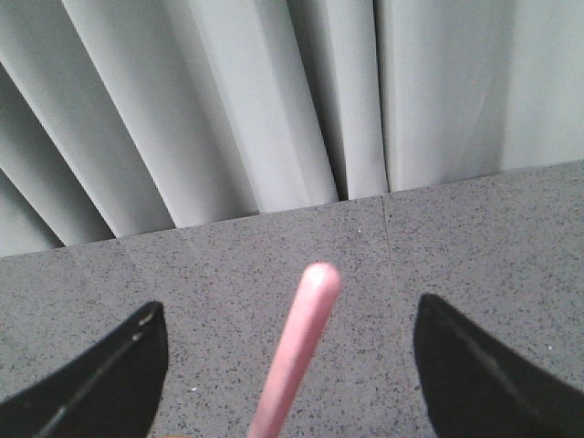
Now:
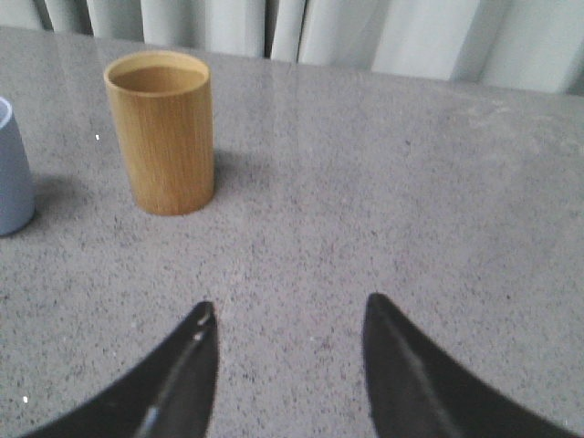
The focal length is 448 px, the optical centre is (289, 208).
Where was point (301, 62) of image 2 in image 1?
[396, 191]
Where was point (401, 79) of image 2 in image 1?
[571, 176]
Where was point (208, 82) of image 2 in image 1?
out of view
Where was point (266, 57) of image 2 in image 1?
[343, 199]
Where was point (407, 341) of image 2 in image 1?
on the gripper
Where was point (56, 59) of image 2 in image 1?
[65, 303]
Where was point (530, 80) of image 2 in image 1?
out of view
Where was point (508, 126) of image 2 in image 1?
out of view
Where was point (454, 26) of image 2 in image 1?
out of view
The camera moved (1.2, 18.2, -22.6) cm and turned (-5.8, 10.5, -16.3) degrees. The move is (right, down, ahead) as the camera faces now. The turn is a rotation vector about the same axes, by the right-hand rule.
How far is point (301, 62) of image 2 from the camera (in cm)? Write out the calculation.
In image 1: (396, 191)
Lens distortion: small
Without the rotation = (396, 191) rotated by (5.8, -10.5, 16.3) degrees = (320, 166)
Parallax in y = 166 - 62 = 104 px
Pixels from centre = 166 - 208 = -42 px
Depth = (focal length * move down - pixels from centre * move ahead) / parallax = (448 * 18.2 - (-42) * (-22.6)) / 104 = (8153.6 - 949.2) / 104 = 7204.4 / 104 = 69.3 cm
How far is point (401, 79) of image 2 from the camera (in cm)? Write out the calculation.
In image 1: (571, 176)
Lens distortion: small
Without the rotation = (571, 176) rotated by (5.8, -10.5, 16.3) degrees = (473, 198)
Parallax in y = 198 - 79 = 119 px
Pixels from centre = 198 - 208 = -10 px
Depth = (focal length * move down - pixels from centre * move ahead) / parallax = (448 * 18.2 - (-10) * (-22.6)) / 119 = (8153.6 - 226) / 119 = 7927.6 / 119 = 66.6 cm
